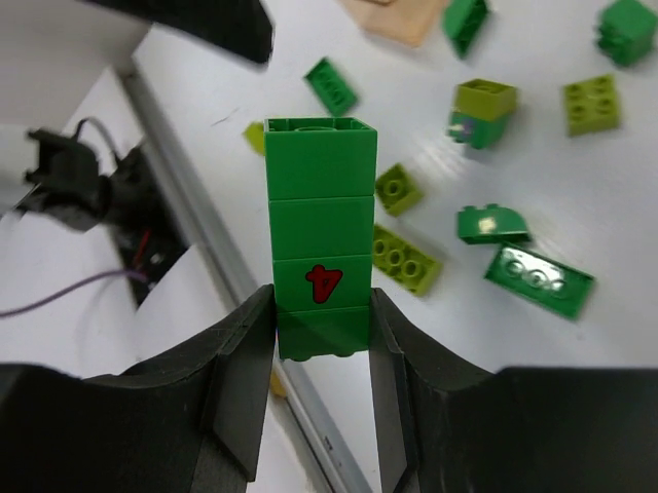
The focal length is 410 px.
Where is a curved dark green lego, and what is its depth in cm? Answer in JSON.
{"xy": [489, 225], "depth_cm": 27.7}
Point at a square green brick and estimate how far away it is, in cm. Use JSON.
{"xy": [309, 228], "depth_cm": 11.6}
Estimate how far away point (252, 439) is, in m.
0.103
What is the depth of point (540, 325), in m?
0.278
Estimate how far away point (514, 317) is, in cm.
28.7
